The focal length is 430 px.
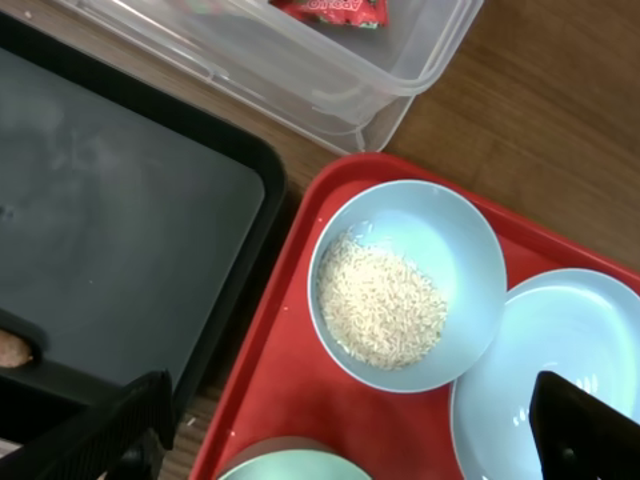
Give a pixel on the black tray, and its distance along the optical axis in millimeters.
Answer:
[88,200], 258 millimeters

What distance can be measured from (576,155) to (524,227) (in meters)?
0.082

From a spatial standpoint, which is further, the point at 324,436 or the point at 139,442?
the point at 324,436

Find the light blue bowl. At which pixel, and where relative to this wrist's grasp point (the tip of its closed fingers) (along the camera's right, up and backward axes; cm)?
(462, 254), offset (8.5, 2.5, -17.9)

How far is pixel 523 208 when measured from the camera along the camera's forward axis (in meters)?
0.305

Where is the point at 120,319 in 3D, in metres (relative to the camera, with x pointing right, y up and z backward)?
(-0.115, -0.046, -0.260)

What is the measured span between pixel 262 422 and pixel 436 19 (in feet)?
0.955

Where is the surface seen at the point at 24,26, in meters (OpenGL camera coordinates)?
(-0.142, 0.104, -0.220)

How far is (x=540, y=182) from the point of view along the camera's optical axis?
1.010 ft

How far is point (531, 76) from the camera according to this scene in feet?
1.016

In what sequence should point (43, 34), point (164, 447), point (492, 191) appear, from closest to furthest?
point (164, 447) < point (43, 34) < point (492, 191)

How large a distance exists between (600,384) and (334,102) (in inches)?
11.21

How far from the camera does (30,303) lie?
0.829ft

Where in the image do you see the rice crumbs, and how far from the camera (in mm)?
(382, 306), 276 mm

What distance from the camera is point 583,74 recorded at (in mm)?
317

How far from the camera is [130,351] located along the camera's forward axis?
260 mm

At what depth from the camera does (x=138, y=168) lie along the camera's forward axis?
0.861 ft

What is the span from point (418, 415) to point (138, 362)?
0.590 ft

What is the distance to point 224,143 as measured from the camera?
0.835 ft

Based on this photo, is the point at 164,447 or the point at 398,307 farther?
the point at 398,307
